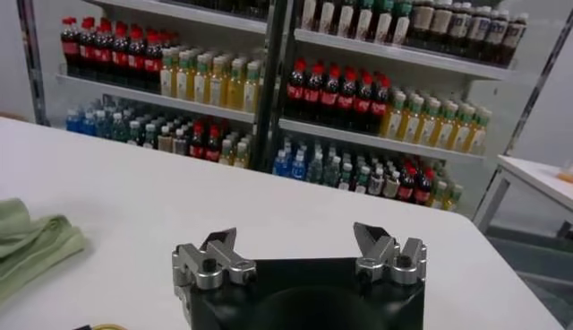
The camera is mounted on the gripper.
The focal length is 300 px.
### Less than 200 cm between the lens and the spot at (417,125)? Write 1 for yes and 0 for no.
1

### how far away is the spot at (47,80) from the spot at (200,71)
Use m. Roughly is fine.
About 0.71 m, straight-line.

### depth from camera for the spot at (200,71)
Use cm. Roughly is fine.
124 cm from the camera.

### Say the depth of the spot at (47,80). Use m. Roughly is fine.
1.30 m, roughly.

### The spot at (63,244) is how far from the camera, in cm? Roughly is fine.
Depth: 33 cm.

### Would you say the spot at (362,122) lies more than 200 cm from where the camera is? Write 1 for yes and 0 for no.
0

